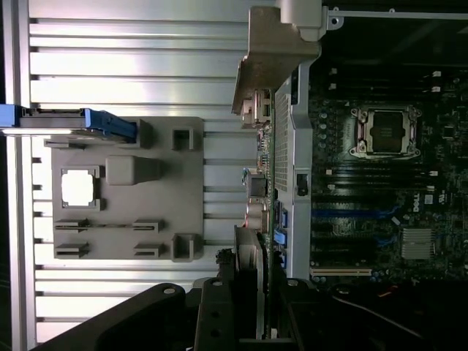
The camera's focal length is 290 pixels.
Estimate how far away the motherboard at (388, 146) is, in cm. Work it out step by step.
Actual size: about 30.6 cm
Opposite edges: (388, 66), (388, 281)
Apparent size = 281 - 66 = 215 px
Distance = focal length * actual size / apparent size = 290 * 30.6 / 215 = 41.3 cm
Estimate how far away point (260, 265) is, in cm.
12.5
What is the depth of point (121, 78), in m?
0.417
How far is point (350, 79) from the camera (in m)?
0.397
